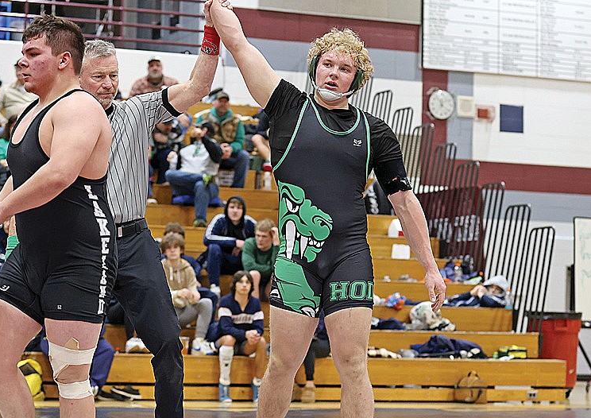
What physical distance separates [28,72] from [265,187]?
9481mm

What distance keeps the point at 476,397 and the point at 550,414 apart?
3.75 ft

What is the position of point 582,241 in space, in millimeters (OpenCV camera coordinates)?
(4127, 463, 14930)

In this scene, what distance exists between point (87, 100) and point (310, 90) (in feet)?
38.4

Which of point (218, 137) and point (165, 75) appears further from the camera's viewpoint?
point (165, 75)

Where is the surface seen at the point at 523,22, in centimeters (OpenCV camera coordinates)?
(349, -286, 1595)

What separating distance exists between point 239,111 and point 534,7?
5.22 meters

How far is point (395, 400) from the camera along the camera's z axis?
9720mm

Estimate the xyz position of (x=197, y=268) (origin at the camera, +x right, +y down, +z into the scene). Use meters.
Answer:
(-0.95, 0.57, 9.95)

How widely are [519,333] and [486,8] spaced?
21.1 feet

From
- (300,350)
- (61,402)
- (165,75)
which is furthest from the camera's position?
(165,75)

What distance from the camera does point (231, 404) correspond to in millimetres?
8719

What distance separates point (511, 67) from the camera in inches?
622

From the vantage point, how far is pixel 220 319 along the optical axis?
9189mm

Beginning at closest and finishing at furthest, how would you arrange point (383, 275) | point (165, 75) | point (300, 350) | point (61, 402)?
1. point (61, 402)
2. point (300, 350)
3. point (383, 275)
4. point (165, 75)

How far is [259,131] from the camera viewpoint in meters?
13.1

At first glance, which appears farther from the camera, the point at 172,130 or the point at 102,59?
the point at 172,130

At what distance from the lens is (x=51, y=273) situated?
340cm

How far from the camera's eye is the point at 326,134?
13.4ft

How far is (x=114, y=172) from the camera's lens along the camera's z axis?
4.31 m

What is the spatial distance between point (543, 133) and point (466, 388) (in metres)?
6.91

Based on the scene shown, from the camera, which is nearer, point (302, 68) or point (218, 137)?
point (218, 137)

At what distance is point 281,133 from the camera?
4135 mm
